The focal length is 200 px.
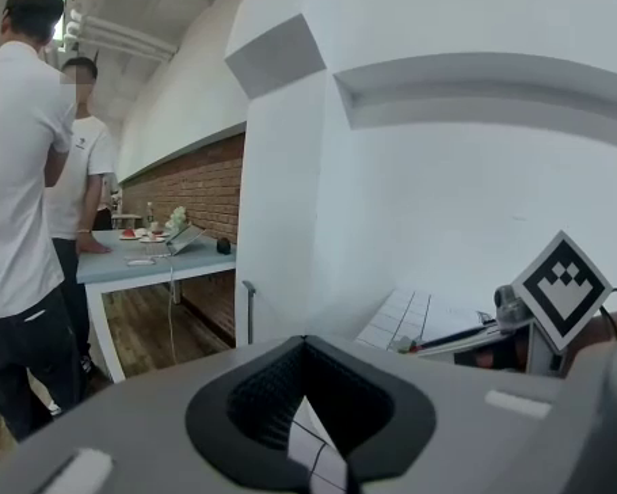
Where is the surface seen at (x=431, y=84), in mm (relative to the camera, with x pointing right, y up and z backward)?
(418, 545, -515)

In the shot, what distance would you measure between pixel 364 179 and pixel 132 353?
1725 millimetres

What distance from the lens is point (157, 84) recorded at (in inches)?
66.09

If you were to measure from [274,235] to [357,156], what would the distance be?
0.42 metres

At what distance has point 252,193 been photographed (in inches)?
30.39

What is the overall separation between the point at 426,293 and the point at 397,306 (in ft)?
0.58

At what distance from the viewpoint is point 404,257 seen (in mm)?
656

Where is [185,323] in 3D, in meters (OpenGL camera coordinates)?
(-1.036, -0.652, -1.522)

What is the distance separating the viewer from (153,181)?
6.547 feet

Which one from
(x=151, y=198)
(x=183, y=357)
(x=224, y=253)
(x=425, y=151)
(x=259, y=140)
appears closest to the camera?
(x=425, y=151)

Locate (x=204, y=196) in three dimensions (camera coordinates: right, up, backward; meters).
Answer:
(-0.747, 0.361, -1.346)

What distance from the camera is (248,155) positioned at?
0.77 meters

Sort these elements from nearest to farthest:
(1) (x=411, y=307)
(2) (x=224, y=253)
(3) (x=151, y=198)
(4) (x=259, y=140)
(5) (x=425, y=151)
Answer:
(1) (x=411, y=307) → (5) (x=425, y=151) → (4) (x=259, y=140) → (2) (x=224, y=253) → (3) (x=151, y=198)

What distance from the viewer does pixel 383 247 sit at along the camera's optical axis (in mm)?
694

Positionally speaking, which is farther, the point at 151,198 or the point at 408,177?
the point at 151,198

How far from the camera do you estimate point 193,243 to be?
1.06 meters

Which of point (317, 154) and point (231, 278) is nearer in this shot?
point (317, 154)

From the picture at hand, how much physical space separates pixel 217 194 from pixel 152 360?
1177mm

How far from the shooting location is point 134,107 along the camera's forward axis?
92.35 inches

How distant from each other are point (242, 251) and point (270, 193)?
0.29 m

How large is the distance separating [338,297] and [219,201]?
3.167 ft

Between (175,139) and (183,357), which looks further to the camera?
(175,139)

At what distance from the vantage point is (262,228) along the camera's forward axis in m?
0.76
